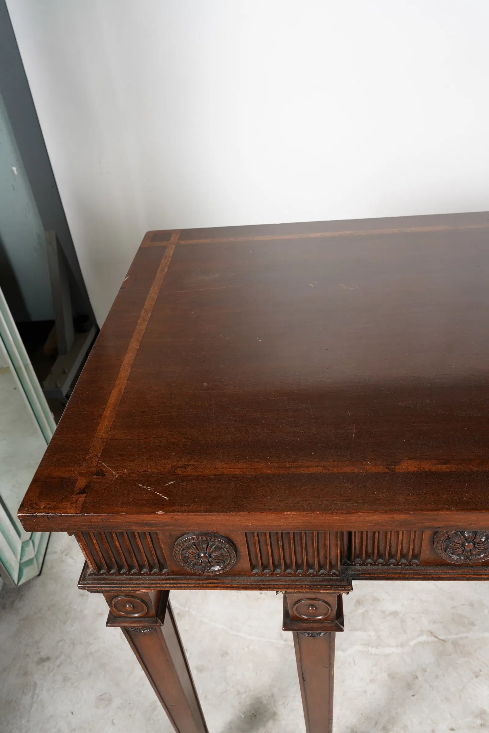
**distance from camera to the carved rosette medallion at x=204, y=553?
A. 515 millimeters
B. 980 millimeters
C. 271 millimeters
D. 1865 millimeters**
B.

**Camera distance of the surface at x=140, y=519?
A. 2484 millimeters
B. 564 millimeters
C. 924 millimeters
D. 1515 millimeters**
C.

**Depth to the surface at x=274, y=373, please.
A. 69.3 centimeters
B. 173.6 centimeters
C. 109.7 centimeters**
C.

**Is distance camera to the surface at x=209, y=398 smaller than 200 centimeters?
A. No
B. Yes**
B.

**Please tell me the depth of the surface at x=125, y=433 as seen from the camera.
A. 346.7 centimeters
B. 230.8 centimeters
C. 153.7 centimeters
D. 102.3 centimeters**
D.

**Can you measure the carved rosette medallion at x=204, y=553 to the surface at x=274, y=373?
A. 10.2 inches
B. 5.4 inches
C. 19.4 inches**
A.

